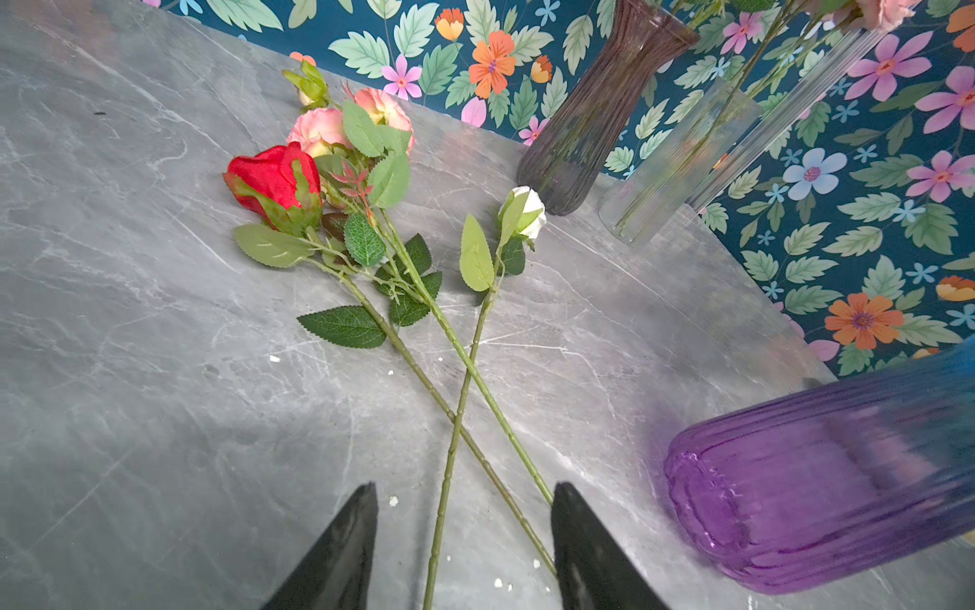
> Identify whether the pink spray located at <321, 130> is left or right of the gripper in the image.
left
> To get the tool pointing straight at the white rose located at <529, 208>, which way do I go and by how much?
68 mm to the right and 17 mm up
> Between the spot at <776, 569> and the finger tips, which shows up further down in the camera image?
the spot at <776, 569>
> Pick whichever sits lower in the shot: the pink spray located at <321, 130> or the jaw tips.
the jaw tips
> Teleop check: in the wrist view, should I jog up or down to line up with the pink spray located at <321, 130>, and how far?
85 mm up
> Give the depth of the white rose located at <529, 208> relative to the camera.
approximately 353 mm
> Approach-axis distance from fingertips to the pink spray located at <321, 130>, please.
approximately 238 mm
